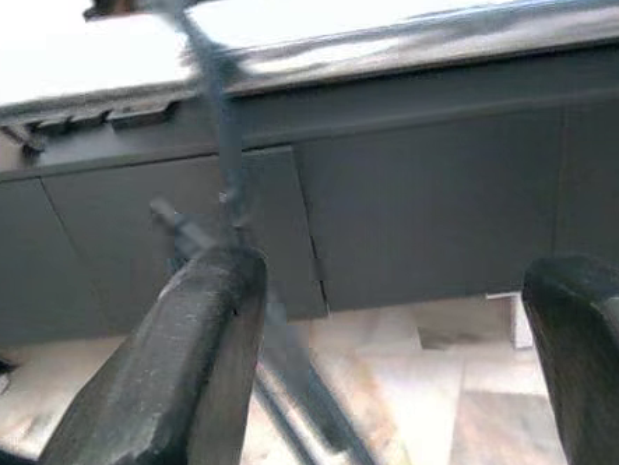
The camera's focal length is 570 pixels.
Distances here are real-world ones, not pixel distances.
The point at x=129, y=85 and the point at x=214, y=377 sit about 150mm from each other.
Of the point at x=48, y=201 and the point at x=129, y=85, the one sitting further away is the point at x=48, y=201.
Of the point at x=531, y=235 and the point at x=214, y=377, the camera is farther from the point at x=531, y=235.
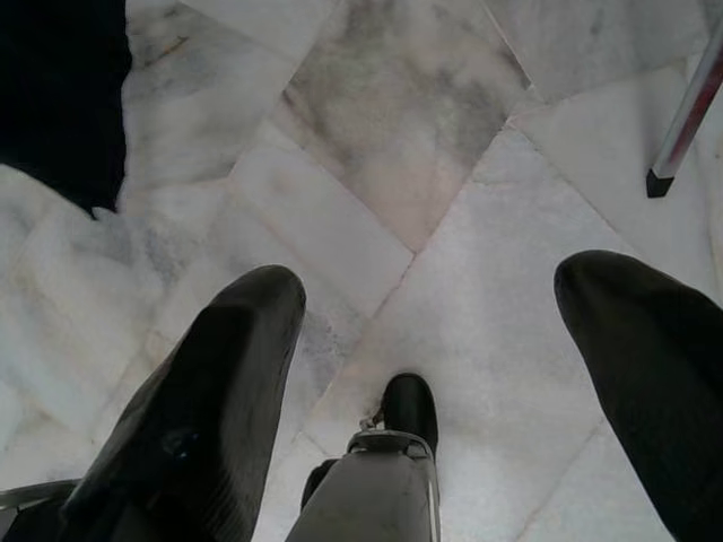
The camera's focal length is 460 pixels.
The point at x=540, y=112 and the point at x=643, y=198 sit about 179mm from each other.
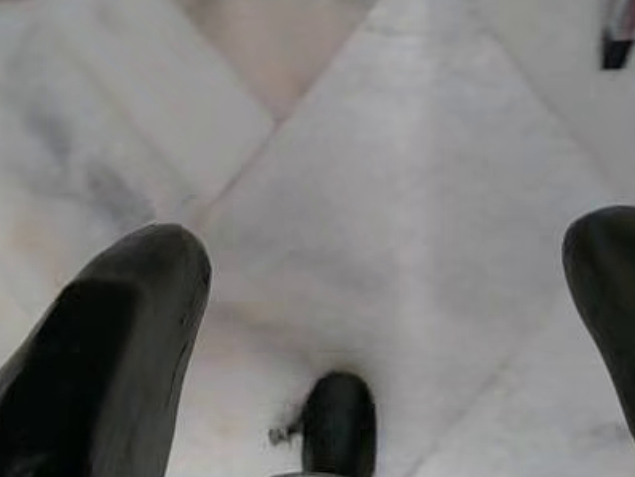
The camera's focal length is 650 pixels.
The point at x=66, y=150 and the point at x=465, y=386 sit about 477mm from each other.
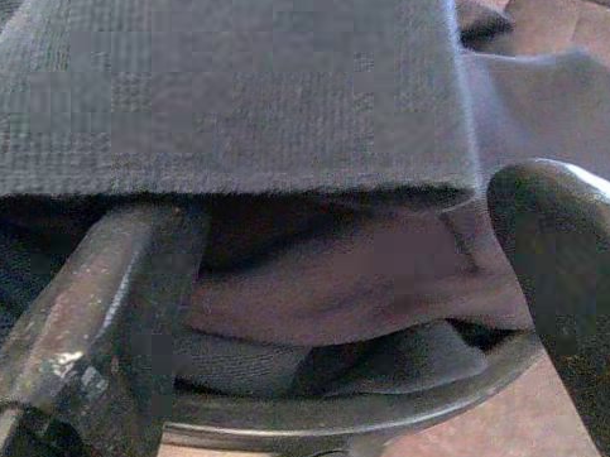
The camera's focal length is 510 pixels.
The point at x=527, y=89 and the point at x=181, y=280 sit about 139mm from each other.
